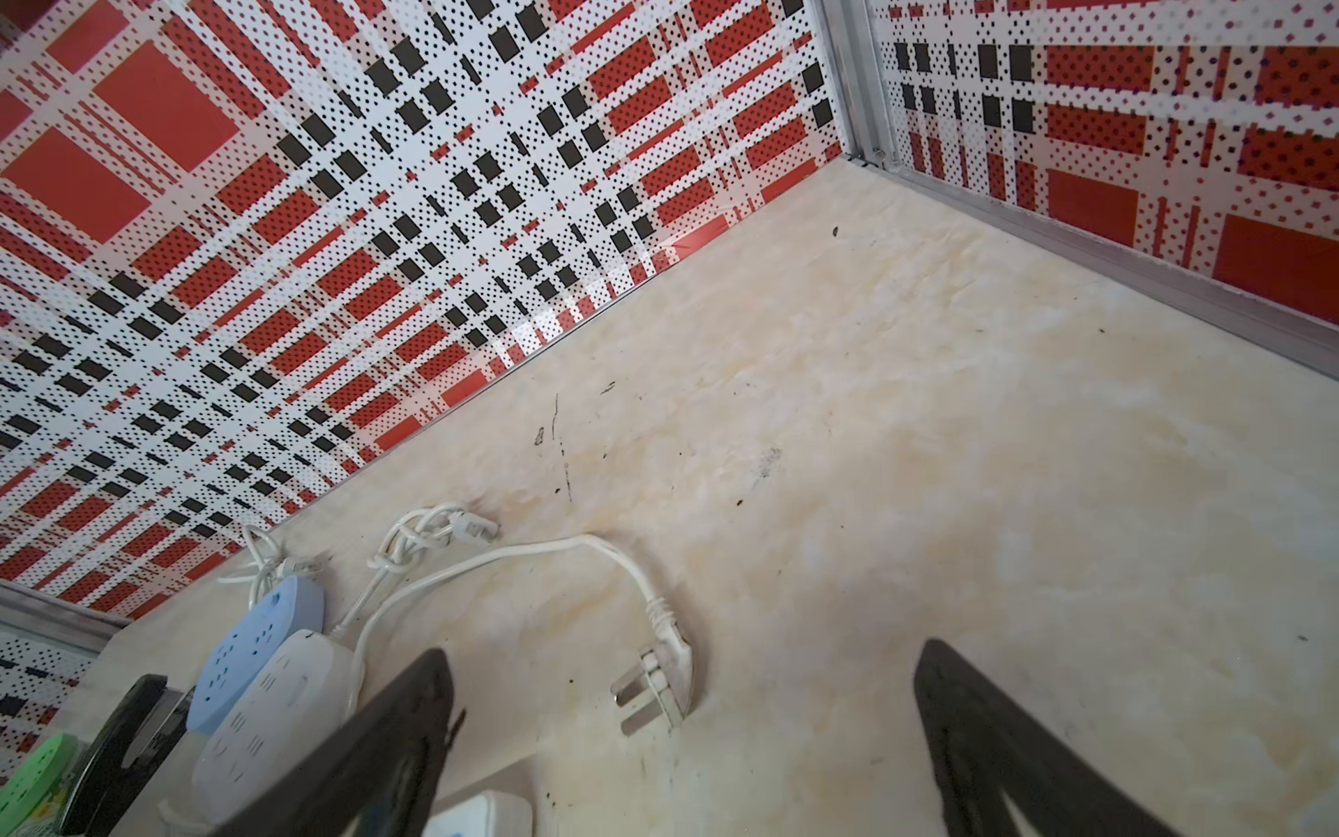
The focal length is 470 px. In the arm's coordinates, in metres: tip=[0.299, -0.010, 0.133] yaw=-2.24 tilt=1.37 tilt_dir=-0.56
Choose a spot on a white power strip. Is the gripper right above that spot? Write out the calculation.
White power strip: pixel (286, 716)
Spot straight below the gripper: (838, 815)
Gap right in the picture: about -0.334 m
Gap up in the picture: about 0.074 m
Picture right, in the arm's axes = (cos(yaw), sin(yaw)) = (cos(-2.24), sin(-2.24)) = (-0.620, -0.784)
Picture up, in the arm's axes = (-sin(yaw), cos(yaw)) = (0.784, -0.620)
Move = gap right * picture right + gap up * picture up = -0.334 * (-0.620, -0.784) + 0.074 * (0.784, -0.620) = (0.265, 0.216) m
New position = tip + move = (0.299, -0.010) + (0.265, 0.216) = (0.564, 0.206) m
Distance to move = sqrt(0.265^2 + 0.216^2) = 0.342 m
Lined up (within 0.02 m)? 0.342 >= 0.02, so no
